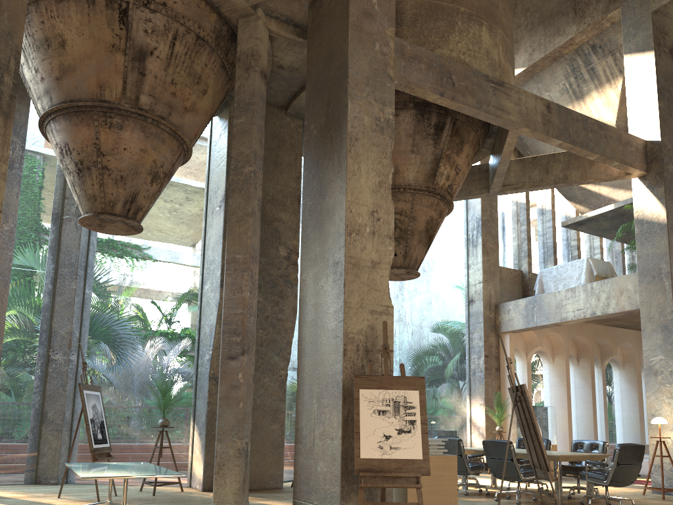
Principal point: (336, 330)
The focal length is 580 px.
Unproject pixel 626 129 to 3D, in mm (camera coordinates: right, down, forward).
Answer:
(6606, -4579, 13180)

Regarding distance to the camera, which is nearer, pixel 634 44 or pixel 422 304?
pixel 634 44

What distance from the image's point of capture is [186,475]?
36.2 metres

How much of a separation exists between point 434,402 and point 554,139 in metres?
43.7

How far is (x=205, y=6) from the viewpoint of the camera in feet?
24.1

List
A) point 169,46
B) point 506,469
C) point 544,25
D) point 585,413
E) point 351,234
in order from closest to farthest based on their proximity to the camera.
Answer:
point 351,234 → point 169,46 → point 506,469 → point 544,25 → point 585,413

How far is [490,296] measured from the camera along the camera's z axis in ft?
46.4

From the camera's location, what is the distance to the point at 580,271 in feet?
42.2

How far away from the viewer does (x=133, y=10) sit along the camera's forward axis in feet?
22.7

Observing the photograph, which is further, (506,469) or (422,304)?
(422,304)

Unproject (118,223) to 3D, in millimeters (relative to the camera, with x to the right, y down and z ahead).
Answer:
(-2929, -1434, 7765)

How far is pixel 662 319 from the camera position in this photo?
10057 millimetres

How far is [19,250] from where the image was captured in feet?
128

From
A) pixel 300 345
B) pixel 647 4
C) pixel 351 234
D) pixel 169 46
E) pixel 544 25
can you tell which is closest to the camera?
pixel 351 234

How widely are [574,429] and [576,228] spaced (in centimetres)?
4089

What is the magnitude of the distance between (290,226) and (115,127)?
3.31 metres

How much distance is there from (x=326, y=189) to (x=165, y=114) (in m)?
2.61

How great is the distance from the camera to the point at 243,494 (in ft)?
22.1

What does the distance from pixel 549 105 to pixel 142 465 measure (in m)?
8.19

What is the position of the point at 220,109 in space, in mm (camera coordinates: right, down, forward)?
(-1986, -3785, 9889)

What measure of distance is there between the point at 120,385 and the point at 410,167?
34.9m

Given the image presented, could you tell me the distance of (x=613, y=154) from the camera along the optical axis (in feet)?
33.1
